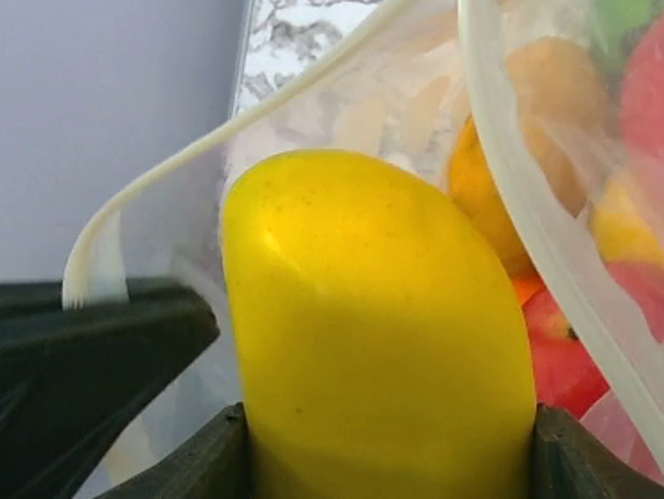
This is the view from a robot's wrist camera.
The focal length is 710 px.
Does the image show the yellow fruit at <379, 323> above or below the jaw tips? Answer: above
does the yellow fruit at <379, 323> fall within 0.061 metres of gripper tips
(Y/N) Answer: Y
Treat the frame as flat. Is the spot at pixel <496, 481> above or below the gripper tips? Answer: below
